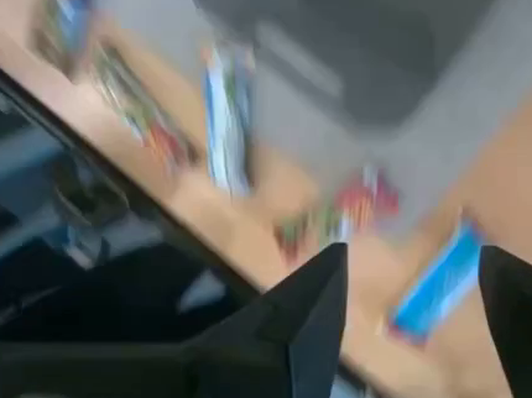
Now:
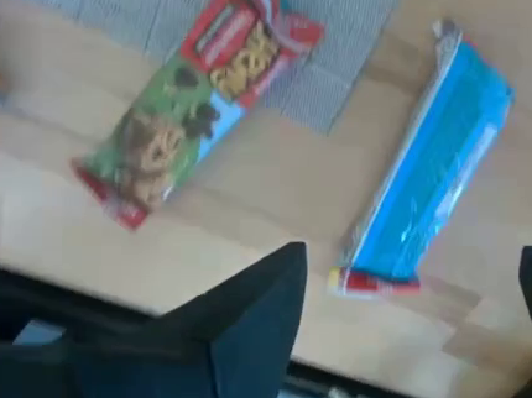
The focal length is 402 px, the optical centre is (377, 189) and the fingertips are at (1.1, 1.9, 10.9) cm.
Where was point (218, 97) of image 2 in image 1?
[344, 217]
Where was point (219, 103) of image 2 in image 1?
[344, 220]
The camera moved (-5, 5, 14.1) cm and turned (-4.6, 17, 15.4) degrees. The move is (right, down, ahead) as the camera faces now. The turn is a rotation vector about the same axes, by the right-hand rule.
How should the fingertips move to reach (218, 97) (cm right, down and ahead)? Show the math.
In image 1: (344, 217)
Lens distortion: small
With the camera's turn undone = (344, 217) rotated by (4.6, -17, -15.4) degrees = (224, 211)
Shift in y = 211 - 97 = 114 px
Pixels from centre = 211 - 189 = 22 px
Depth = (focal length * move down - pixels from centre * move ahead) / shift = (402 * 5 - 22 * 14.1) / 114 = (2010 - 310.2) / 114 = 1699.8 / 114 = 14.9 cm
Right of the camera = (x - centre x) * depth / focal length = (218 - 377) * 14.9 / 402 = -5.9 cm
Down from the camera = (y - centre y) * depth / focal length = (97 - 189) * 14.9 / 402 = -3.4 cm
From the fingertips = (right, down, depth) - fingertips = (-5.9, -3.4, 14.9) - (1.1, 1.9, 10.9) = (-7.0, -5.3, 4.0) cm
Would closing now pinch that exact spot? no
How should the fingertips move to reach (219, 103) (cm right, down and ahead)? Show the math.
In image 1: (344, 220)
Lens distortion: small
With the camera's turn undone = (344, 220) rotated by (4.6, -17, -15.4) degrees = (225, 214)
Shift in y = 214 - 103 = 111 px
Pixels from centre = 214 - 189 = 25 px
Depth = (focal length * move down - pixels from centre * move ahead) / shift = (402 * 5 - 25 * 14.1) / 111 = (2010 - 352.5) / 111 = 1657.5 / 111 = 14.9 cm
Right of the camera = (x - centre x) * depth / focal length = (219 - 377) * 14.9 / 402 = -5.9 cm
Down from the camera = (y - centre y) * depth / focal length = (103 - 189) * 14.9 / 402 = -3.2 cm
From the fingertips = (right, down, depth) - fingertips = (-5.9, -3.2, 14.9) - (1.1, 1.9, 10.9) = (-7.0, -5.1, 4.0) cm
Would closing now pinch that exact spot? no
